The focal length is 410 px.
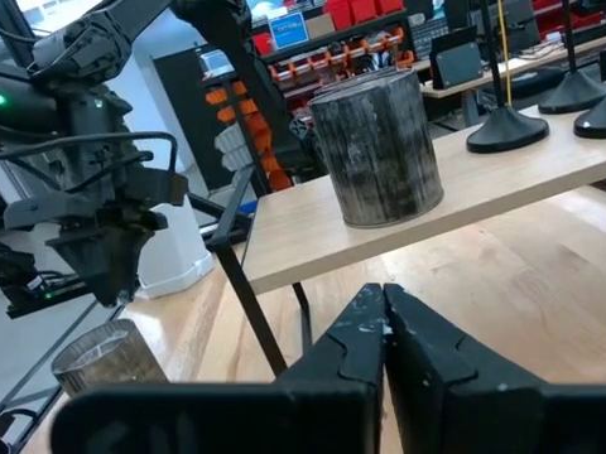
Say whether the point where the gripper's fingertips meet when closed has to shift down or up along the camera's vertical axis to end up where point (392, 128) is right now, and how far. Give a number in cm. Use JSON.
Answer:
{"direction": "up", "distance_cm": 8.1}

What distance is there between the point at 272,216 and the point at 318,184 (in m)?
0.07

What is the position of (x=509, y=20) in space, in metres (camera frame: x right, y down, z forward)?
(1.593, -1.594, 3.011)

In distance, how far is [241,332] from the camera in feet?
1.64

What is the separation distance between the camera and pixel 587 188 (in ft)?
1.69

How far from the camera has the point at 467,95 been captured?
8.380ft

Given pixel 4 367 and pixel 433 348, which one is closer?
pixel 433 348

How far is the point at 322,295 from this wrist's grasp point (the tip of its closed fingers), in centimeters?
41.6

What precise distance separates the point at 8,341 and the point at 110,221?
3416 mm

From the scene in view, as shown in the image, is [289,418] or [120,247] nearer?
[289,418]

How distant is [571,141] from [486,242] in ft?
0.69

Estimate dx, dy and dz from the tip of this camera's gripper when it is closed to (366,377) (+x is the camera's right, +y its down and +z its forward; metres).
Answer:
(-0.011, 0.002, -0.050)

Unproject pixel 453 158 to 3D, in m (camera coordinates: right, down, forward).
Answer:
(0.134, -0.061, 0.350)

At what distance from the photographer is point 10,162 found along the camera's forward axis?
360mm

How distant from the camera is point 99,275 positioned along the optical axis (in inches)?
15.69

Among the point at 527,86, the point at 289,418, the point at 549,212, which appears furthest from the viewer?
the point at 527,86

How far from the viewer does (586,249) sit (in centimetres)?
40.3

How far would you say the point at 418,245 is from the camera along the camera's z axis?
1.781ft

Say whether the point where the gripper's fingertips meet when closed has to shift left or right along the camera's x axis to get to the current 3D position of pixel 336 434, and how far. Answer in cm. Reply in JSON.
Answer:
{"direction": "left", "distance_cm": 1.7}

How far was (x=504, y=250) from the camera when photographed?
0.46 metres

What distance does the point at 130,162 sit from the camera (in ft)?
1.34

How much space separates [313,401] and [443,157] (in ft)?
1.19

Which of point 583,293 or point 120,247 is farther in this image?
point 120,247

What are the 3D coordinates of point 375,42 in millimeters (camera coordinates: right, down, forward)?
(417, -1054, 2300)

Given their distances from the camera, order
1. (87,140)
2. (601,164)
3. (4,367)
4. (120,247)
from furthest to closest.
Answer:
(4,367)
(120,247)
(87,140)
(601,164)

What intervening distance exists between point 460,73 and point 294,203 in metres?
2.38

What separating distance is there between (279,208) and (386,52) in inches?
87.89
